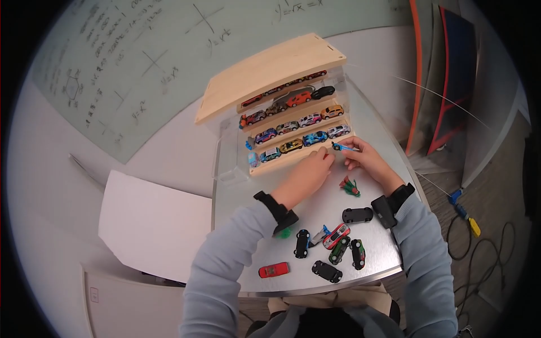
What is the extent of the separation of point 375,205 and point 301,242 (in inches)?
7.05

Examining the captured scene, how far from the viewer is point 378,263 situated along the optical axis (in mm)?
278

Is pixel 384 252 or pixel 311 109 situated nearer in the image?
pixel 384 252

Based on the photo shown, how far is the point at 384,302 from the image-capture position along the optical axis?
13.49 inches

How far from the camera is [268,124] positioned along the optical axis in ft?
1.963

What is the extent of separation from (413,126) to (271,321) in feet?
3.753

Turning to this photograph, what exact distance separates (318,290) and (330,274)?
0.704ft

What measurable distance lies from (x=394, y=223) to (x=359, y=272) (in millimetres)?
124

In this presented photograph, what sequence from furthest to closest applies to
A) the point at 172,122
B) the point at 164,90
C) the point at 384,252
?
1. the point at 172,122
2. the point at 164,90
3. the point at 384,252

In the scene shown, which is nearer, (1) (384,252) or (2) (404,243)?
(2) (404,243)

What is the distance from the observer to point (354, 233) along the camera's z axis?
334 mm

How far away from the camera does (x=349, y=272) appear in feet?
0.969

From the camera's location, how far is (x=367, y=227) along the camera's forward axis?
1.068 feet

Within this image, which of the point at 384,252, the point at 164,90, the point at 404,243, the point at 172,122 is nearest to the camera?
the point at 404,243

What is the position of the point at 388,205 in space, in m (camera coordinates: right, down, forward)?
(0.235, 0.057, 0.290)

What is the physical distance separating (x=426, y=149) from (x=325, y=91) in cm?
100.0

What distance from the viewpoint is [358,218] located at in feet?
1.069

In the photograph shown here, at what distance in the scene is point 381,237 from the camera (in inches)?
11.78

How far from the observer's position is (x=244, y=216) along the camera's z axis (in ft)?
1.017

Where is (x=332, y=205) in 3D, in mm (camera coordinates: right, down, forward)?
(141, 68, 388)

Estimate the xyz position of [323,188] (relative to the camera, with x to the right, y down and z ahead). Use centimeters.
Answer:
(12.8, 2.9, 42.2)

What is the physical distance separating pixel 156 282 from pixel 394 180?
7.926 feet
